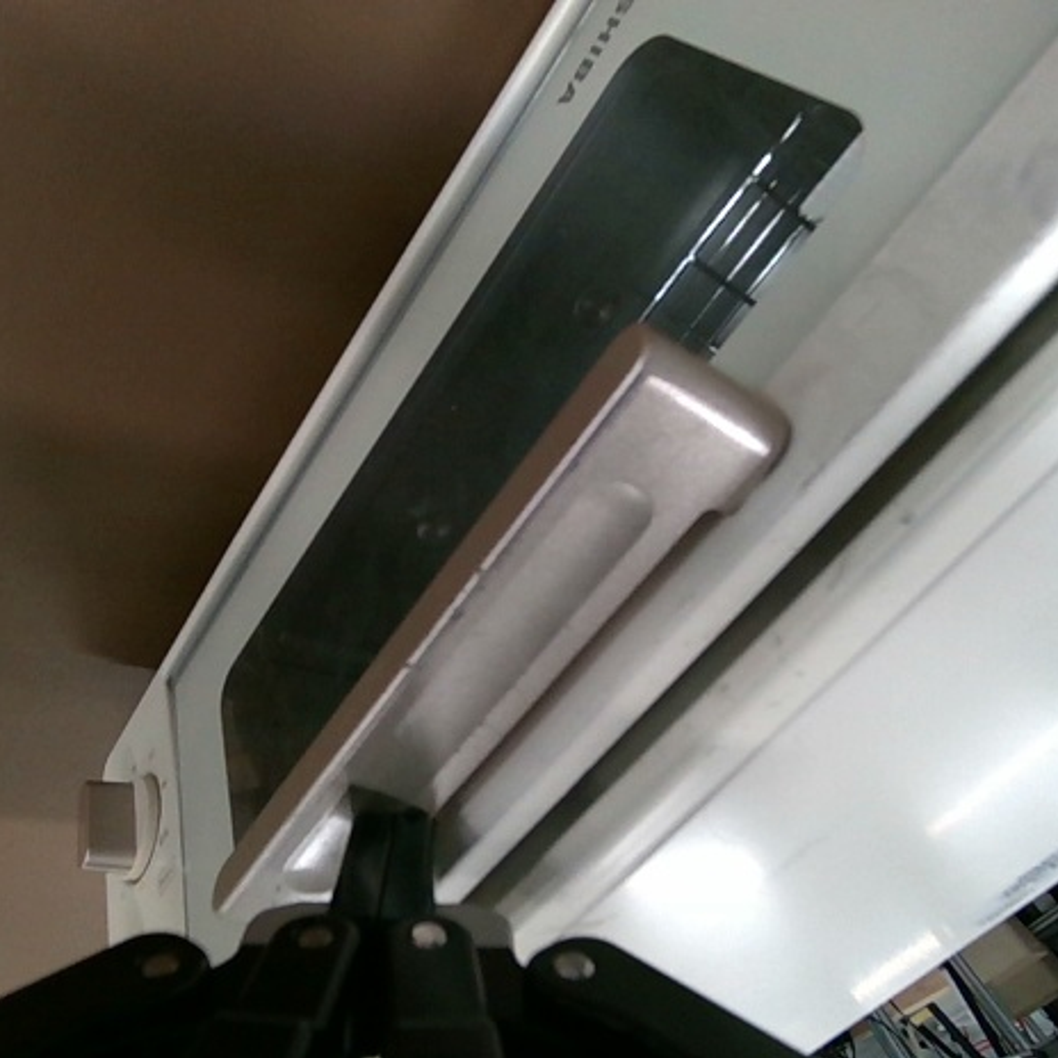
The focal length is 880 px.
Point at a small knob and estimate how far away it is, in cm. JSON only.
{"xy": [119, 815], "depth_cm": 30.5}
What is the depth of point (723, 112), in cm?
17.2
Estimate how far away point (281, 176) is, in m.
0.260
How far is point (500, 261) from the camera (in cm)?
22.6
